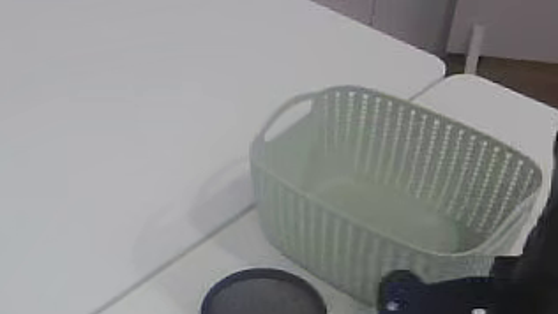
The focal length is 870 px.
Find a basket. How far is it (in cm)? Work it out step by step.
Position in the image: (373, 186)
Edges: (337, 286), (425, 110)
Size in pixels = sqrt((425 - 337)**2 + (286 - 110)**2) = 197 px
Physical size ~ 17.2 cm
Distance = focal length * physical size / size in pixels = 870 * 17.2 / 197 = 76.0 cm
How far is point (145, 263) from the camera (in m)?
0.742
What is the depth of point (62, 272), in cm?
73.7
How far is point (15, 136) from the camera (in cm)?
87.5
